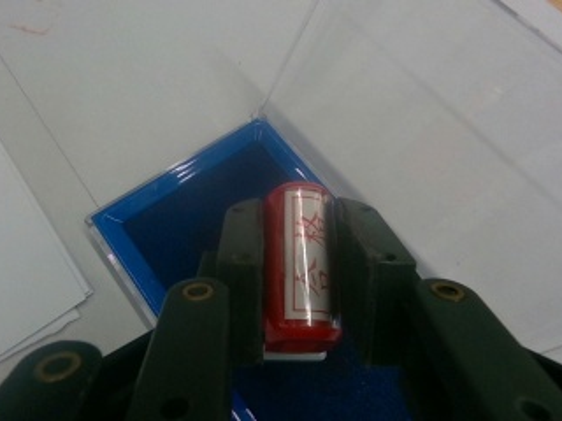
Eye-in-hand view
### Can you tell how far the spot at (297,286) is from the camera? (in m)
The photo places the spot at (297,286) at a depth of 0.088 m.

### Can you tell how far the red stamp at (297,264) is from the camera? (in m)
The photo places the red stamp at (297,264) at a depth of 0.090 m.

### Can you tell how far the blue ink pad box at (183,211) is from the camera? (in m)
The photo places the blue ink pad box at (183,211) at a depth of 0.147 m.

